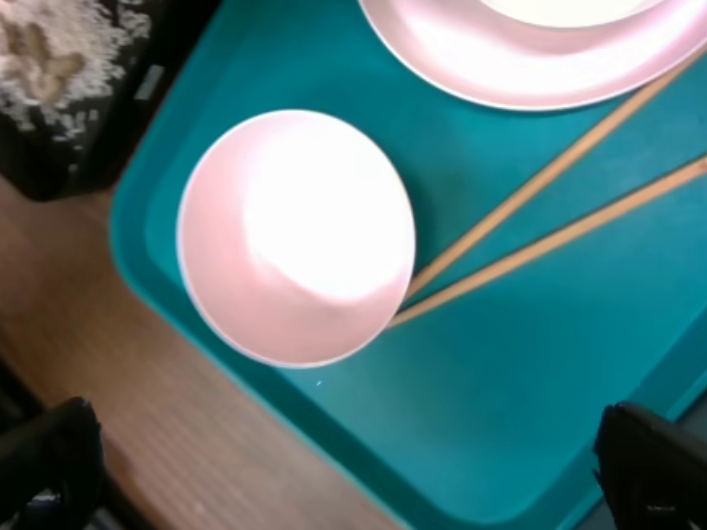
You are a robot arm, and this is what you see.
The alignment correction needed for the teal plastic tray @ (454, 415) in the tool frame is 5.4cm to the right and 12.9cm down.
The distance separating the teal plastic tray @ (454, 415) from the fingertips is 19.7cm.
